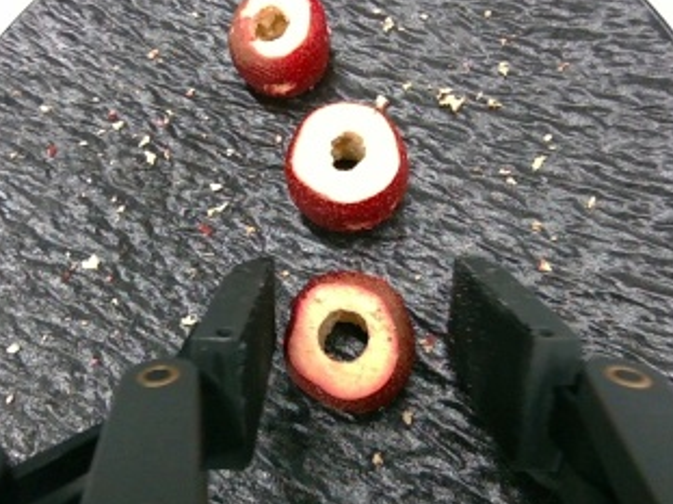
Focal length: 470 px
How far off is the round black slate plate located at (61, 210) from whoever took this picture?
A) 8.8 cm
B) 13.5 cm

B

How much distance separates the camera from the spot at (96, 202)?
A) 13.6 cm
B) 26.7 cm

A

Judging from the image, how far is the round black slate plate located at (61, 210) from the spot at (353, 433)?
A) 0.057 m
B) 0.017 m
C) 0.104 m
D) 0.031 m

C

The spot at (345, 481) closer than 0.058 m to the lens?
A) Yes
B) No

B

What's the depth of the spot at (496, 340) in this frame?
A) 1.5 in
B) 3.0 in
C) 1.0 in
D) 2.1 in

B

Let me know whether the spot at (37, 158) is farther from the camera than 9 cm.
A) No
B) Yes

B

